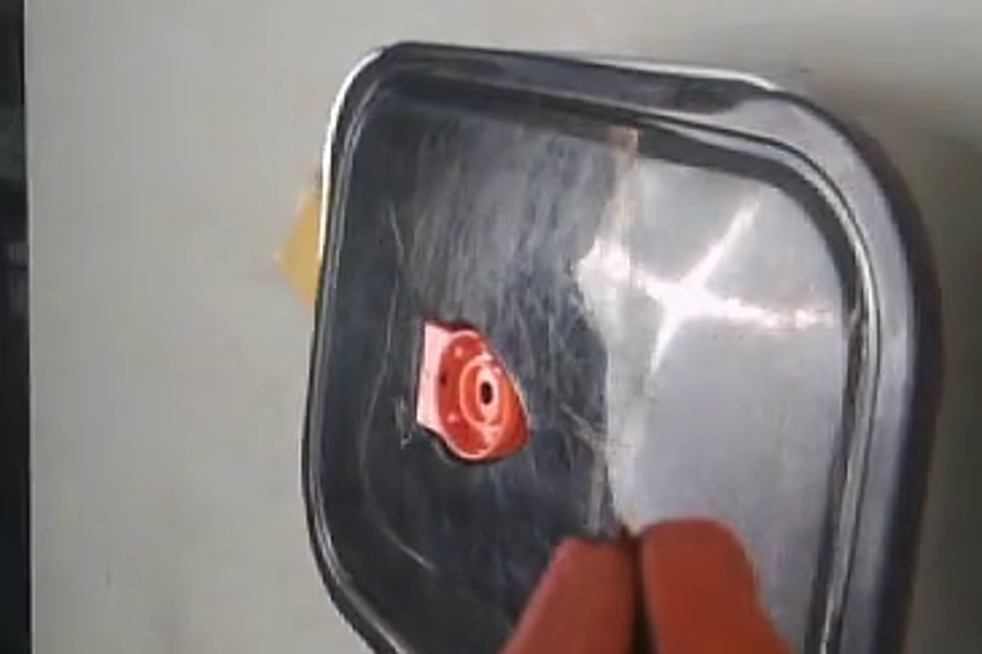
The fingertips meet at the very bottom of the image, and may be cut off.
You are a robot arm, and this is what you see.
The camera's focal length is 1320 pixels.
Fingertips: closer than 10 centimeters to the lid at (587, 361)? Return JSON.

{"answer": false}

